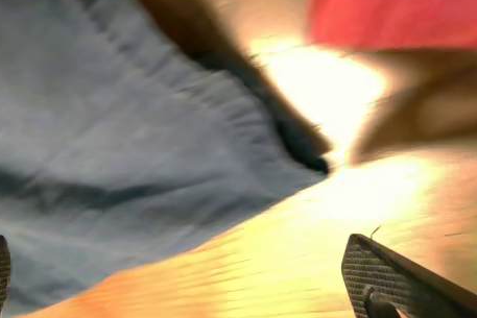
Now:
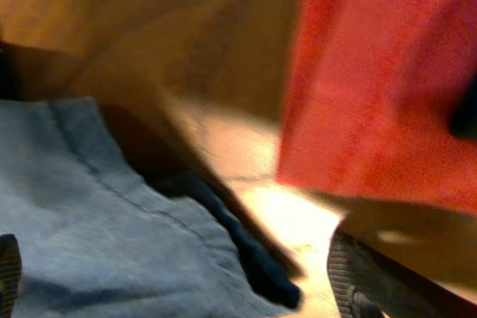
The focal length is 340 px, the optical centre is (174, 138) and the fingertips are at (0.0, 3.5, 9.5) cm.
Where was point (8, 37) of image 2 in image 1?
out of view
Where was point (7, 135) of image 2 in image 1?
[32, 25]
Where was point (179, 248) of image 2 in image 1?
[209, 133]
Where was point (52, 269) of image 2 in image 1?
[87, 172]
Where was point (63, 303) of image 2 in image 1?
[100, 202]
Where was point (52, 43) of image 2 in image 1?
out of view
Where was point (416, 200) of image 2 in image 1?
[461, 45]
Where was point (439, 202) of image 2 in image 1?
out of view
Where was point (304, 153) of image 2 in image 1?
[344, 0]
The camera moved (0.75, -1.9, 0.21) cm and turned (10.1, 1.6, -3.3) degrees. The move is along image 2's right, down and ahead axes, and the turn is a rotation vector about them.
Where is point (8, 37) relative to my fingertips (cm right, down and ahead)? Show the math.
In image 1: out of view, so can't triangulate
Estimated depth: about 10.8 cm
Right of the camera = (x - centre x) * depth / focal length = (8 - 174) * 10.8 / 340 = -5.3 cm
Down from the camera = (y - centre y) * depth / focal length = (37 - 138) * 10.8 / 340 = -3.2 cm
Offset = (right, down, depth) - fingertips = (-5.3, -3.2, 10.8) - (0.0, 3.5, 9.5) = (-5.3, -6.7, 1.3) cm
Between the fingers? no
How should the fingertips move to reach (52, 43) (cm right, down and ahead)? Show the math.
In image 1: out of view, so can't triangulate
Estimated depth: about 10.2 cm
Right of the camera = (x - centre x) * depth / focal length = (52 - 174) * 10.2 / 340 = -3.7 cm
Down from the camera = (y - centre y) * depth / focal length = (43 - 138) * 10.2 / 340 = -2.8 cm
Offset = (right, down, depth) - fingertips = (-3.7, -2.8, 10.2) - (0.0, 3.5, 9.5) = (-3.7, -6.3, 0.7) cm
Between the fingers? no
